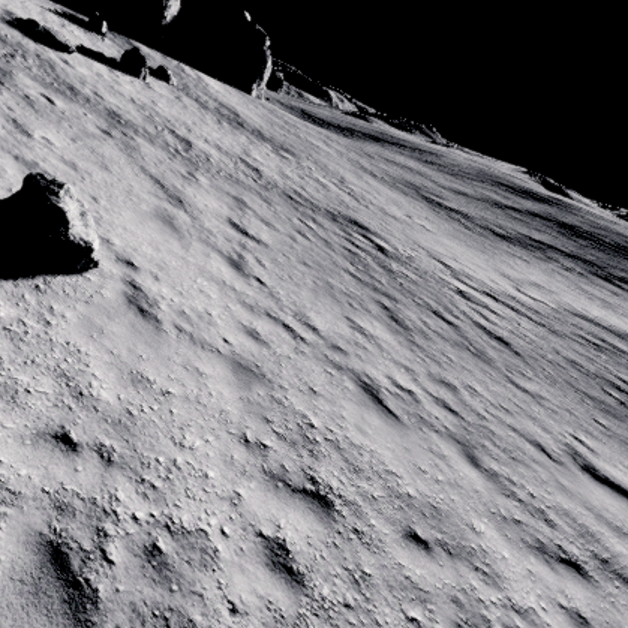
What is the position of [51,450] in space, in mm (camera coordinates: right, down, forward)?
(-2355, 1223, 4069)

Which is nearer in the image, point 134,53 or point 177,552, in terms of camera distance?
point 177,552

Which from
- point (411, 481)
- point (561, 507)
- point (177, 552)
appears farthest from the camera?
point (561, 507)

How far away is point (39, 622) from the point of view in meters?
2.97

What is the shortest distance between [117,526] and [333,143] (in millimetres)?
46801

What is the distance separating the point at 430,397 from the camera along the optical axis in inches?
375

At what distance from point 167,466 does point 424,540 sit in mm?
3260

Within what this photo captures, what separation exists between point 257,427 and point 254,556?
5.97ft

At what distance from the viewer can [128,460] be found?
4.44 meters

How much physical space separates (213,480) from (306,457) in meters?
1.47

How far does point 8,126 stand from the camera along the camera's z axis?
9.88 metres

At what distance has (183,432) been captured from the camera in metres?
5.19

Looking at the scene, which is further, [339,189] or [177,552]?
[339,189]

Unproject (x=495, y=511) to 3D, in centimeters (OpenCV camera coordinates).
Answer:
(262, 290, 721)

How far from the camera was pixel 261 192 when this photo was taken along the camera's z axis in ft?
57.8

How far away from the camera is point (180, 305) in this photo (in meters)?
7.53

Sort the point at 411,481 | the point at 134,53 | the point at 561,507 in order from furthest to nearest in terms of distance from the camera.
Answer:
the point at 134,53, the point at 561,507, the point at 411,481

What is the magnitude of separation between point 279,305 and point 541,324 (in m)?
14.3

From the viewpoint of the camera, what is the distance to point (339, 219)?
20.6 meters

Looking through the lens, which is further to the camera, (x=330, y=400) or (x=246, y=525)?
(x=330, y=400)

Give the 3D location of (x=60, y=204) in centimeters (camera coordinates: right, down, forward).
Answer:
(-373, -160, 677)

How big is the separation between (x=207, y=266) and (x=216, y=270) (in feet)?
0.65

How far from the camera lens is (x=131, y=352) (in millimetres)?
5832
